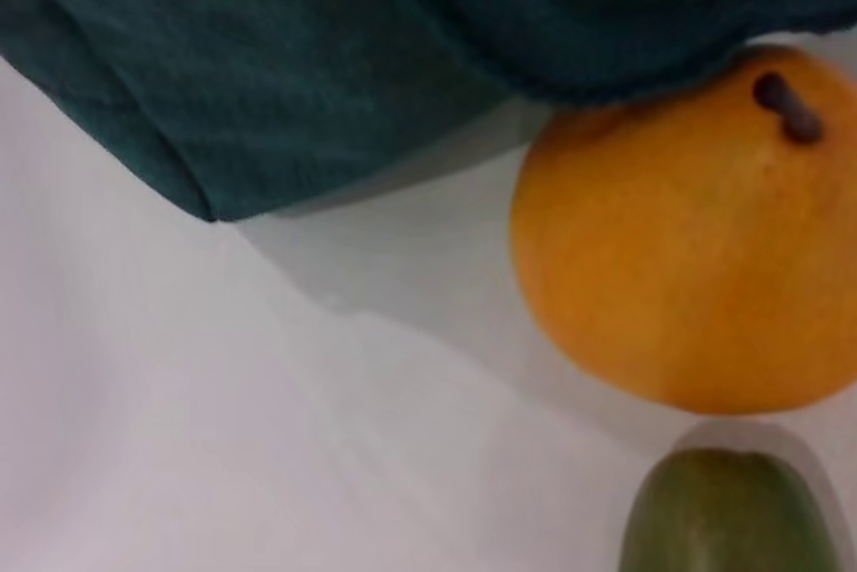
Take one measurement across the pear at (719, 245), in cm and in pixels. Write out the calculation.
True span ≈ 6.2 cm
Opposite edges: (672, 98), (773, 410)
Span in pixels = √((773 - 672)² + (410 - 98)²) = 328 px
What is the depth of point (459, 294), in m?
0.229
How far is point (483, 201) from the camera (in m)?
0.233
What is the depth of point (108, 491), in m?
0.230
